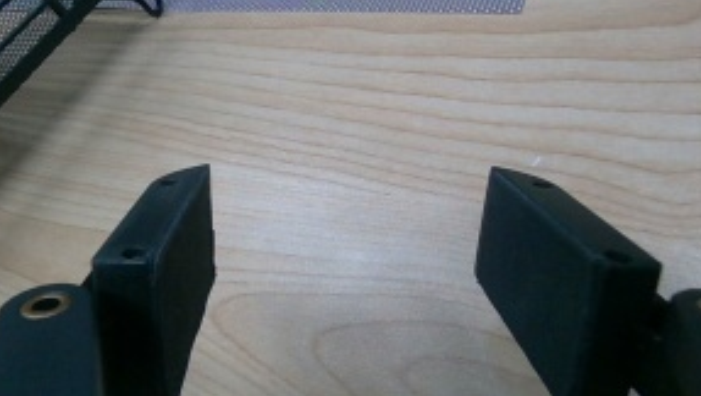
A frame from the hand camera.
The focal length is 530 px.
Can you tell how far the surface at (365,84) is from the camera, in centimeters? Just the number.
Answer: 17.5
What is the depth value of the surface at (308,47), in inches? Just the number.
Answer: 7.7
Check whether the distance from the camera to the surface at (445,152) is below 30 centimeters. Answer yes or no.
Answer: yes
